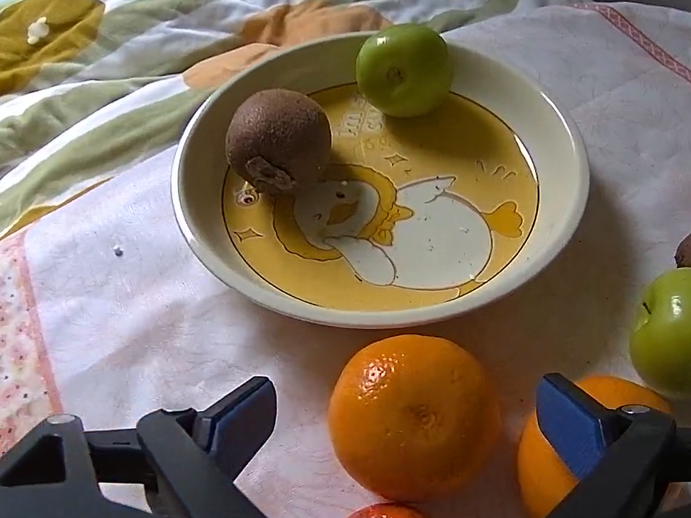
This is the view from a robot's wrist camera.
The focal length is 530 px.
What's the minimum gripper opening that fits around the green apple seen at (404,69)?
A. 16 mm
B. 99 mm
C. 54 mm
D. 29 mm
-> C
Do you think the kiwi seen at (278,142) or the flowered quilt seen at (62,57) is closer to the camera?
A. the kiwi
B. the flowered quilt
-> A
depth from camera for the green apple seen at (404,69)
A. 57 mm
B. 123 mm
C. 580 mm
D. 267 mm
-> D
